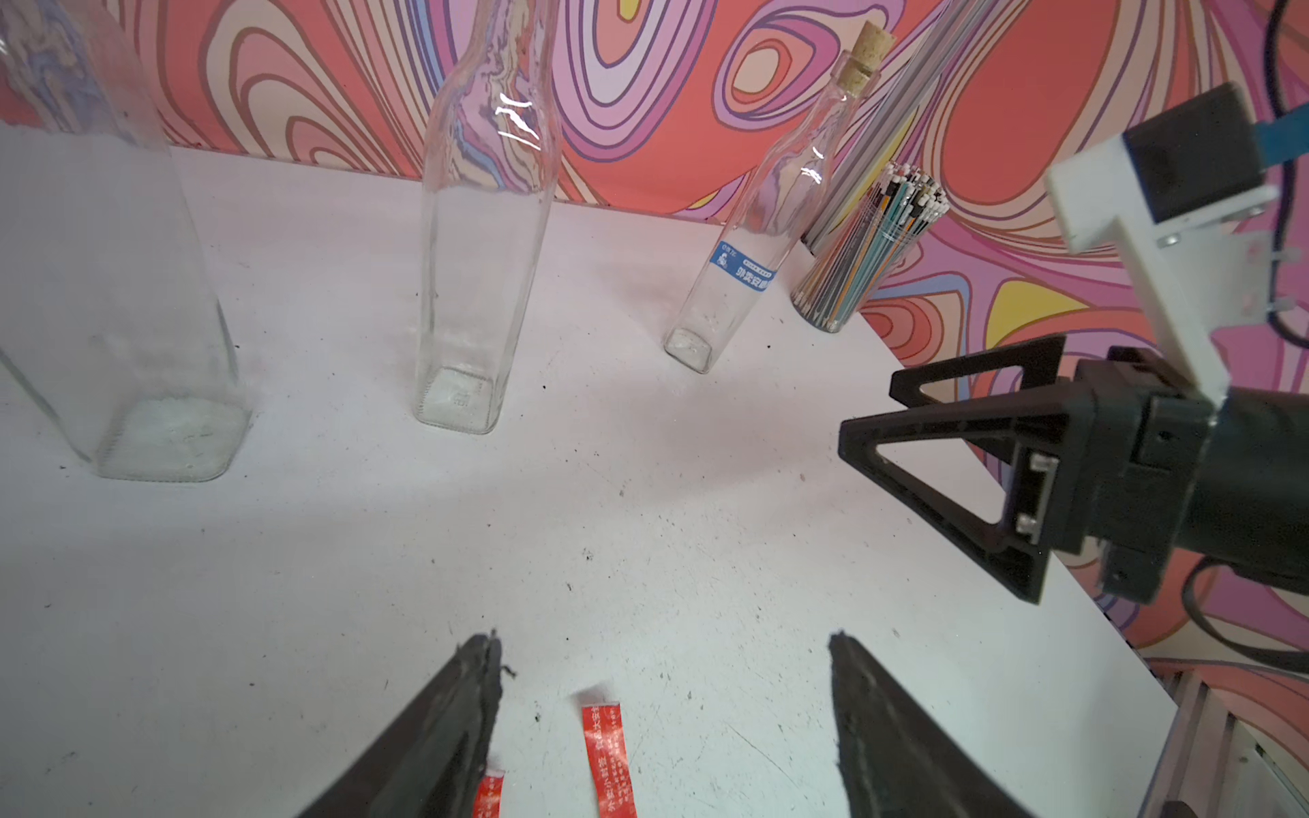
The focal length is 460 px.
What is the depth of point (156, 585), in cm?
20.8
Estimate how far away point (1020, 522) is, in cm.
16.3
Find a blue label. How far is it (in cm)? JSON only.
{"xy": [752, 274], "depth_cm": 37.4}
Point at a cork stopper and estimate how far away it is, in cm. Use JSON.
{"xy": [875, 41], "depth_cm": 28.7}
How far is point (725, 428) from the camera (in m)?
0.427
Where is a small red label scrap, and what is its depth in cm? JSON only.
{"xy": [602, 720], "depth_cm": 24.5}
